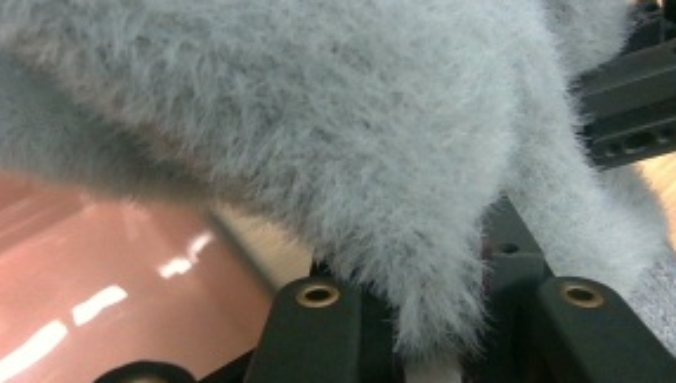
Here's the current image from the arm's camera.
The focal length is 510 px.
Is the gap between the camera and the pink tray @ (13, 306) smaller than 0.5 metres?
Yes
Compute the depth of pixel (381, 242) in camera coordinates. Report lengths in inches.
It's roughly 3.1 inches from the lens.
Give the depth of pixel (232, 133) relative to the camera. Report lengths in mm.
Somewhere near 79 millimetres.
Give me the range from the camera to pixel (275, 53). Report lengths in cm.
7.7 centimetres.
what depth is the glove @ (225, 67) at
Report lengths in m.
The depth is 0.077 metres.
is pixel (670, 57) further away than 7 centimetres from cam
Yes
